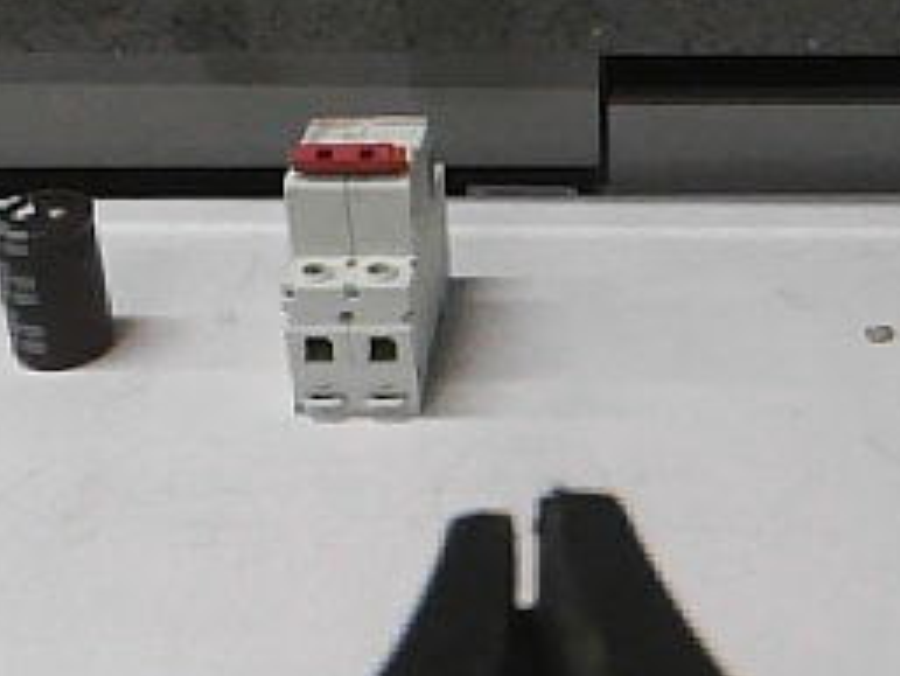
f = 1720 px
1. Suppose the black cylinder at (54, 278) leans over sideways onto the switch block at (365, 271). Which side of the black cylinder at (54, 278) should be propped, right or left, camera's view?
Right.
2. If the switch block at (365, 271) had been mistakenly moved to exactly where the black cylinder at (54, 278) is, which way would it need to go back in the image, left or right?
Right.
